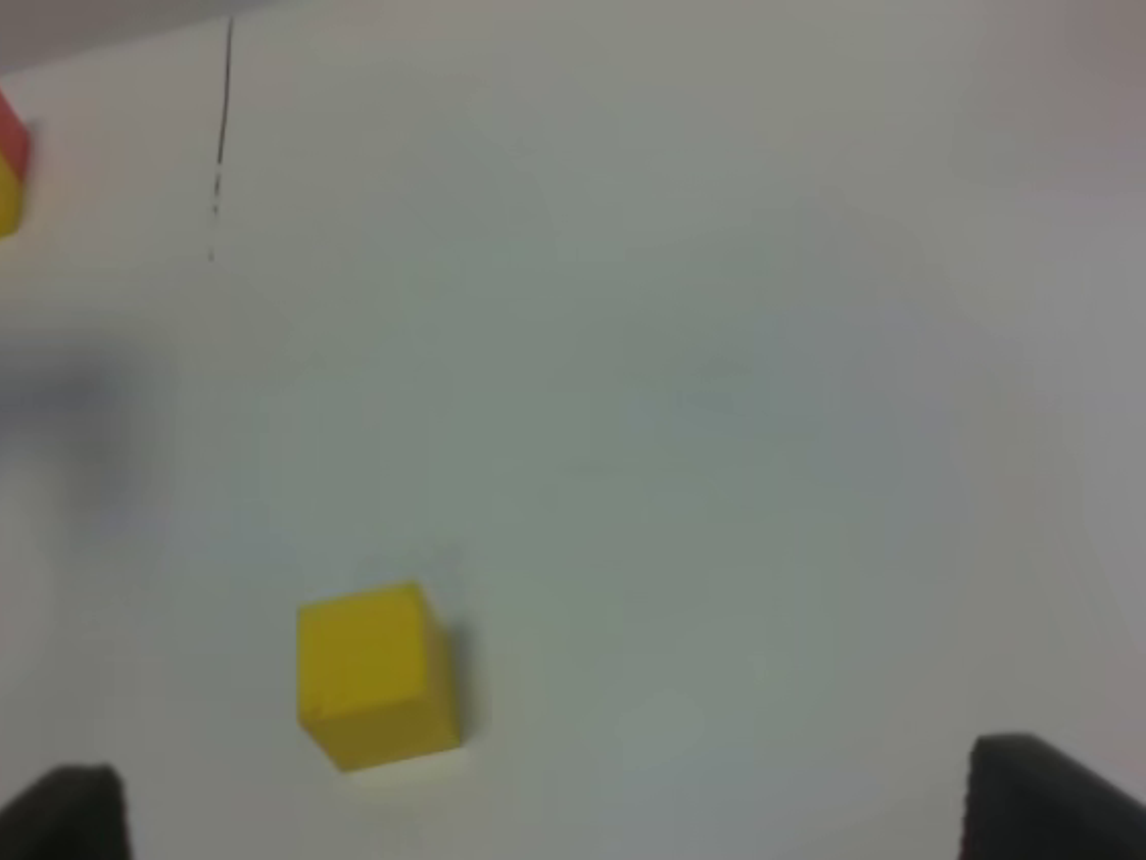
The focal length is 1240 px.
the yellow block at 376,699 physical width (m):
0.051
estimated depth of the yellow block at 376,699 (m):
0.374
